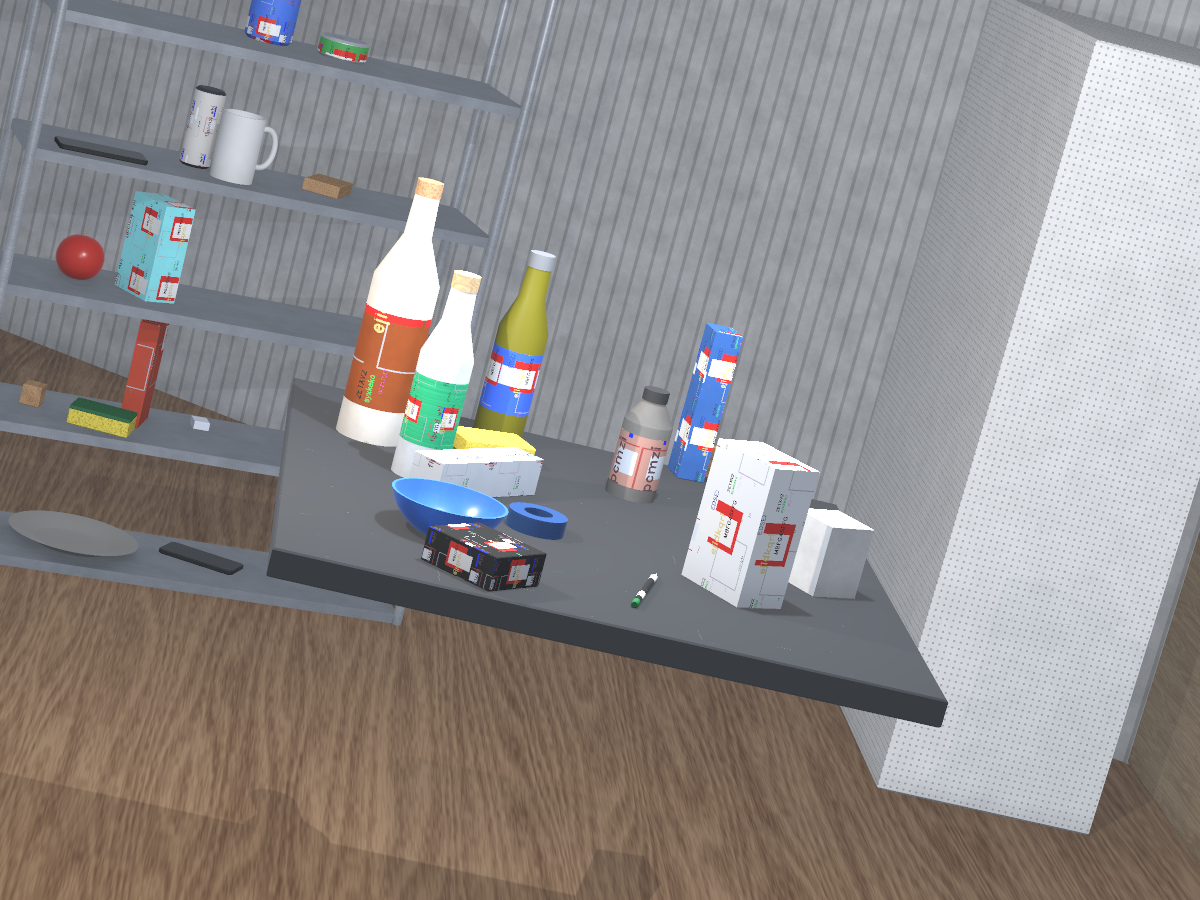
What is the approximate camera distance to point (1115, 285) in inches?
194.15

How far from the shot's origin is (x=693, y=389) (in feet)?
11.930

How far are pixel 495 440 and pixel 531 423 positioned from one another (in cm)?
268.0

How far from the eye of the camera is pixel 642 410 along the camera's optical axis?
135.81 inches

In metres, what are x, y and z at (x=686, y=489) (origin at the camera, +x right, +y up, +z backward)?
(0.103, -0.047, -3.590)

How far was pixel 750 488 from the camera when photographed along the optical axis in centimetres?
312.1

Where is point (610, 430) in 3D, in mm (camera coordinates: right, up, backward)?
(21, 39, -6066)

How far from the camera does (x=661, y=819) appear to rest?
4689 millimetres

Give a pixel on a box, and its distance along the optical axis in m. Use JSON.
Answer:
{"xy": [481, 469], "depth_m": 3.279}

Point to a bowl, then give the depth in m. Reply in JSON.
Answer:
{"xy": [444, 504], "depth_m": 3.158}

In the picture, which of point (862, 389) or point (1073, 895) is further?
point (862, 389)

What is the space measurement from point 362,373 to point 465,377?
16.5cm

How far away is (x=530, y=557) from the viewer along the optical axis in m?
2.984

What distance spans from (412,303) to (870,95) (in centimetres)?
254.7

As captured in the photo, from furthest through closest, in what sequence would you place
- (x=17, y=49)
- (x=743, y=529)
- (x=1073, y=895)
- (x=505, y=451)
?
(x=17, y=49) → (x=1073, y=895) → (x=505, y=451) → (x=743, y=529)

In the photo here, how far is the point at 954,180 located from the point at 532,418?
1.057 m

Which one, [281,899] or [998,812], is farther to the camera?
[998,812]

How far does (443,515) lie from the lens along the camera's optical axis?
3.050m

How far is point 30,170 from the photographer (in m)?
4.891
